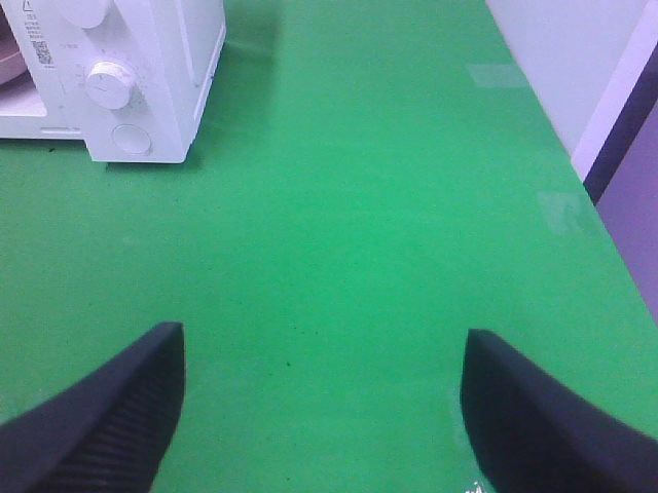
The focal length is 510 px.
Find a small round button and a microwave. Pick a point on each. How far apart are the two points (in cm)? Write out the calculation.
Small round button: at (85, 14), depth ≈ 38.9 cm
Microwave: at (110, 74), depth ≈ 42.6 cm
Gap across the image ≈ 3.4 cm
Depth gap = 42.6 - 38.9 = 3.7 cm
Distance = √(gap across the image² + depth gap²) = √(3.4² + 3.7²) = 5.0 cm
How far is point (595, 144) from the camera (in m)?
0.563
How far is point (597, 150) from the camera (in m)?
0.569
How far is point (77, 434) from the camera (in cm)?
6.7
